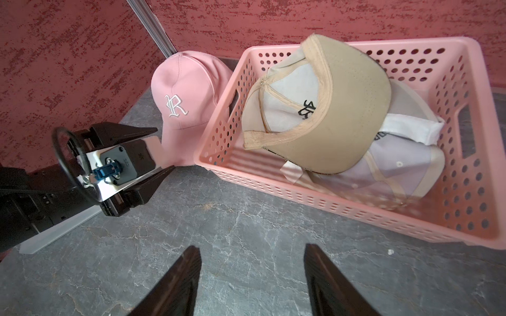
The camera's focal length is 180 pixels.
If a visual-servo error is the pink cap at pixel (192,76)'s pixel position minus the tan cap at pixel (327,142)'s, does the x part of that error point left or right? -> Left.
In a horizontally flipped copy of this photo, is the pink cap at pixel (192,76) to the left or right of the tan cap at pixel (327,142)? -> Right.
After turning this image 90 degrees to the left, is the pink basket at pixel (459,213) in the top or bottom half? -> Top.
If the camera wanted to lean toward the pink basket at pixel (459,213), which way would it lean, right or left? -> Right.
